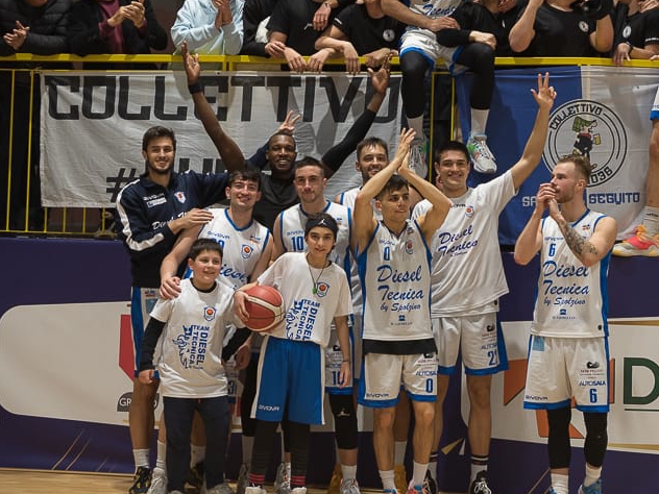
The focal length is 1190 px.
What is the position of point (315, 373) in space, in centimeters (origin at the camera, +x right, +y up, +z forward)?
(-9, -82, 779)

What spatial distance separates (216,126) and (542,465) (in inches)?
131

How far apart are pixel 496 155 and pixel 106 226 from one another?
3.09 m

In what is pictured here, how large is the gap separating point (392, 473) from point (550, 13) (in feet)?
11.3

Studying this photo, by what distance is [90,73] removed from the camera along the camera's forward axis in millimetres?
9091

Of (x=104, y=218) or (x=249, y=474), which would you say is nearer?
(x=249, y=474)

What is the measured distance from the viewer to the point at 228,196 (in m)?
8.16

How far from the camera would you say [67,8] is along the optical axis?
906cm

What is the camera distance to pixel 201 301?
25.7 ft

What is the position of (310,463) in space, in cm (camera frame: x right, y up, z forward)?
(-14, -157, 876)

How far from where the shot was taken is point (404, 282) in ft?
25.5

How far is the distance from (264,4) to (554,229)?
116 inches

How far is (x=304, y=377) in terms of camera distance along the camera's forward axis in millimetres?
7766

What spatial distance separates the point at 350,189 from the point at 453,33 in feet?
4.45

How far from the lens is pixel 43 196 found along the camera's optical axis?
921cm

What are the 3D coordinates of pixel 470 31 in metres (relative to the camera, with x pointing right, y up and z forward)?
(1.01, 1.54, 8.43)

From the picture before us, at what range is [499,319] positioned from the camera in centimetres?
845

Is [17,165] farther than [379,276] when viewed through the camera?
Yes

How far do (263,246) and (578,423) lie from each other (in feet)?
8.18

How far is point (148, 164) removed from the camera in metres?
8.28
